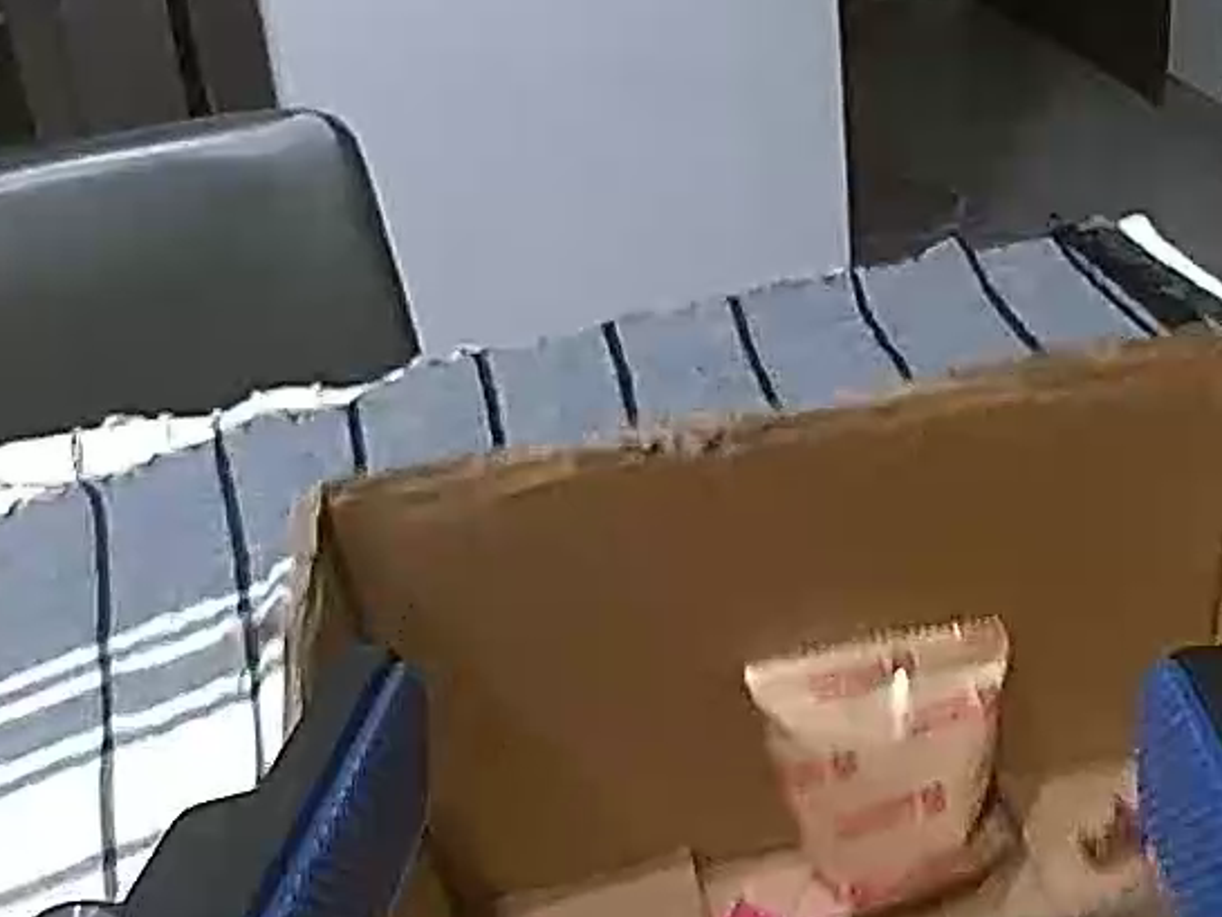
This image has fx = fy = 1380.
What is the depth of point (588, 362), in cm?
63.5
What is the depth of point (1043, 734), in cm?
37.1
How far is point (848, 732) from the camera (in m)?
0.326
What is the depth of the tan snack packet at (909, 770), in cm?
34.8
